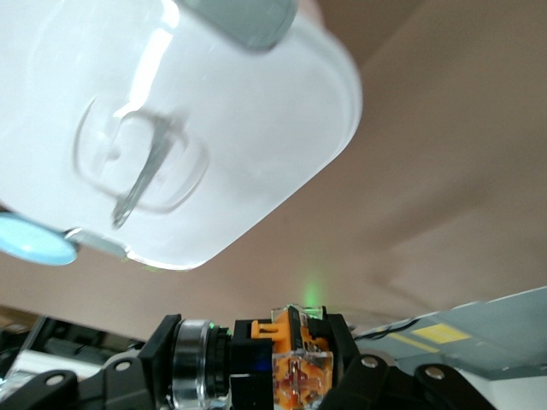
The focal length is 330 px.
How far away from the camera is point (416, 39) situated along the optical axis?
32.0 centimetres

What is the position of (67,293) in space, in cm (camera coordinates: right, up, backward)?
(-60.6, -25.4, -95.7)

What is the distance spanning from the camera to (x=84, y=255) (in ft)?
2.481

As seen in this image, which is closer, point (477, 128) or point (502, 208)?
point (477, 128)

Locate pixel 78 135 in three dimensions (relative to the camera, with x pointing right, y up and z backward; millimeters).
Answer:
(-152, 55, -252)

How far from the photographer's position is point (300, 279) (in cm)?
74.4

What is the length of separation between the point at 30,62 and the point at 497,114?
44.1 centimetres

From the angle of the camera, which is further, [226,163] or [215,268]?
[215,268]

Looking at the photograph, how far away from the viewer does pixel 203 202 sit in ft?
0.998

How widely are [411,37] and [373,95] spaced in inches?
2.73

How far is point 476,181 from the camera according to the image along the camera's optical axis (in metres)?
0.458

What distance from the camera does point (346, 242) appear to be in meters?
0.610

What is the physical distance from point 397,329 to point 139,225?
0.818m

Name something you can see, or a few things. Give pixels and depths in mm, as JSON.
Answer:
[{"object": "box", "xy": [163, 129], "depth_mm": 240}, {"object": "orange switch", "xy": [295, 358], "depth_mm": 126}]

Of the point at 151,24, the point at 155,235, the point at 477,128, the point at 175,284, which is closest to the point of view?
the point at 151,24

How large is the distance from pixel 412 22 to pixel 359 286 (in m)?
0.569

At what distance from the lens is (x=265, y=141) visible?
0.238m

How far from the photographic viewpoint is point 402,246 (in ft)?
1.980
